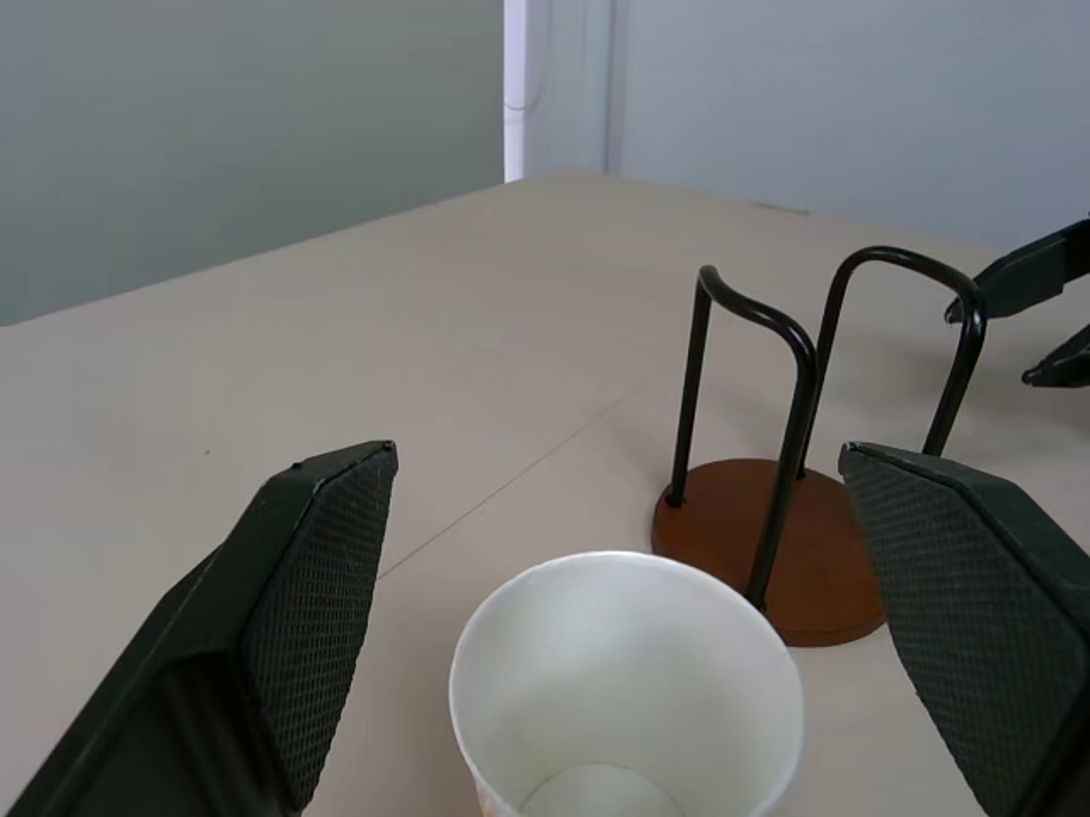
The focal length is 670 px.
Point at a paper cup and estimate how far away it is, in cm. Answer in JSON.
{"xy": [569, 693], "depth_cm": 18.7}
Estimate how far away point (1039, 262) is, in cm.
28.8
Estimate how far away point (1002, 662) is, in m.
0.07
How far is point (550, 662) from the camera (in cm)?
18.1
